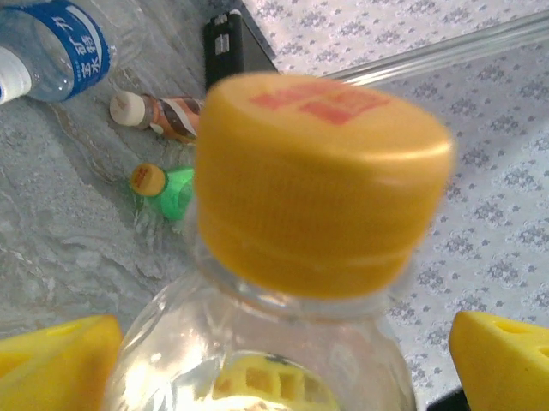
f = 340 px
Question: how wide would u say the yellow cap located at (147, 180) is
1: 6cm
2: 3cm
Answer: 2

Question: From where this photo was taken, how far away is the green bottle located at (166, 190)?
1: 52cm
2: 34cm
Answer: 2

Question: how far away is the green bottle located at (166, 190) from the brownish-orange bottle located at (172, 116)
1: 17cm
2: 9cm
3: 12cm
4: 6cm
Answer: 2

